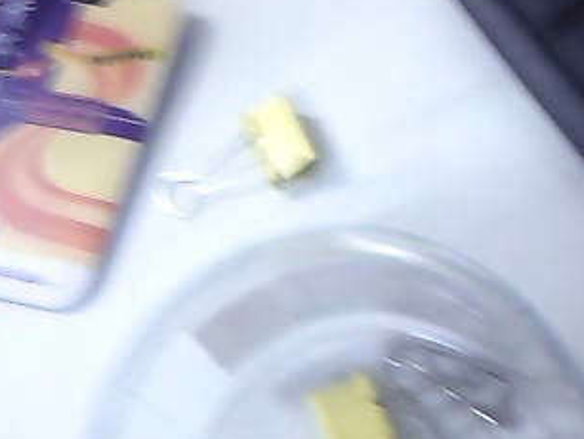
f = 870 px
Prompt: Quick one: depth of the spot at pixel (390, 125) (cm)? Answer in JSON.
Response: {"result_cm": 26.5}

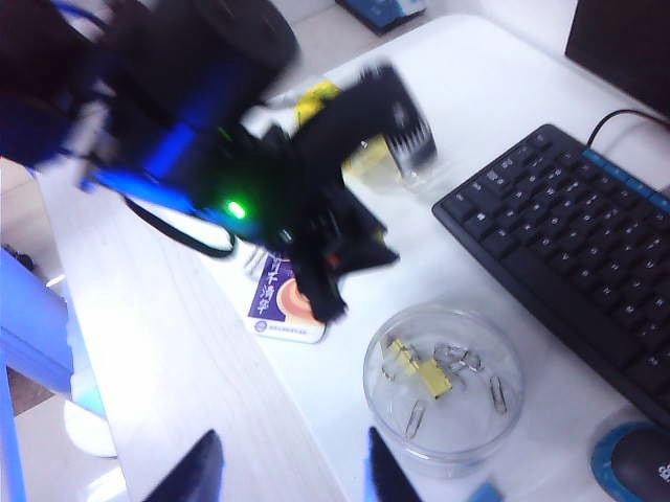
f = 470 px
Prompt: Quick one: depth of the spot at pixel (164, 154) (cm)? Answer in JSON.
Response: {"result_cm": 21.1}

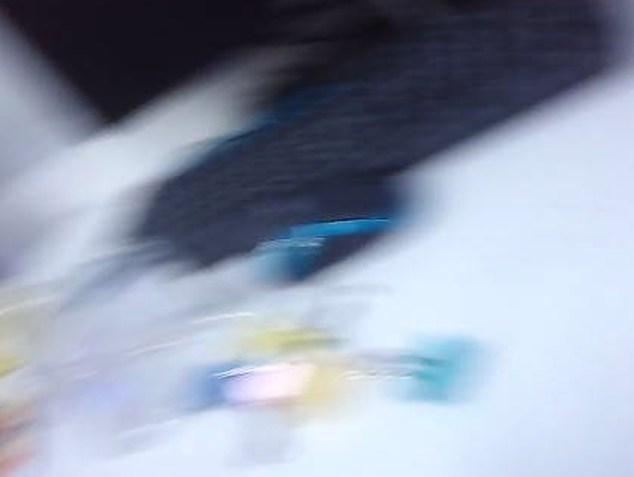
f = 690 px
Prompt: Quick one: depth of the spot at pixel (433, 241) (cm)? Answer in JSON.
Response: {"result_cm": 34.1}

